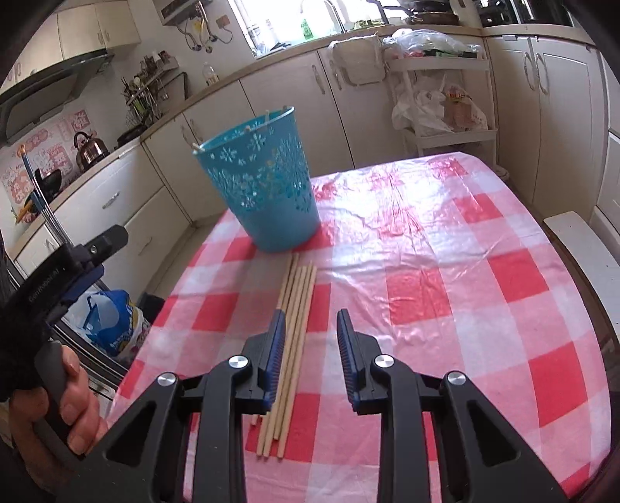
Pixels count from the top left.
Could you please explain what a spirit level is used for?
A spirit level is used to check whether a surface is perfectly horizontal or vertical.
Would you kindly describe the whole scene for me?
This is a kitchen with white cupboards, a worktop running along the walls and a table in the middle. A blue bucket with a cut-out pattern stands on the red-and-white checked tablecloth, with several thin sticks lying in front of it. Dark gripper jaws reach in from the bottom, and a hand is visible at the left.
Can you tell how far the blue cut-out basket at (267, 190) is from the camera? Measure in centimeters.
~24.2 cm.
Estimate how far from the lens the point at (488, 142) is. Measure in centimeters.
~66.3 cm.
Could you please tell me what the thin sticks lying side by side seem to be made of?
The thin sticks seem to be made of wood.
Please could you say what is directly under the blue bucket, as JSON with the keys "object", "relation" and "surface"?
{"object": "blue bucket", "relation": "on", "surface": "red-and-white checked tablecloth"}
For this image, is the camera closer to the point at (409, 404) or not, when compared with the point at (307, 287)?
Yep.
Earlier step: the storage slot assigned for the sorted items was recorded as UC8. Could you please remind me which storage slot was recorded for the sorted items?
The storage slot recorded for the sorted items was UC8.
